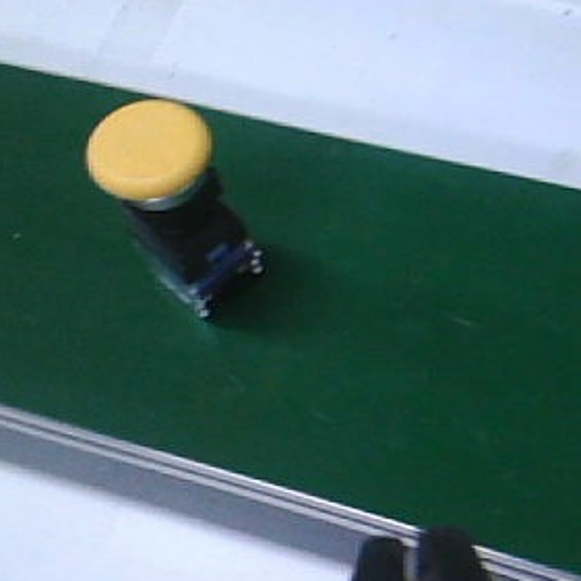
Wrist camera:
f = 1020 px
The range from the camera to the yellow button at 151,147 is 312 millimeters.
A gripper closing on the yellow button at 151,147 needs an opening of about 37 millimeters.
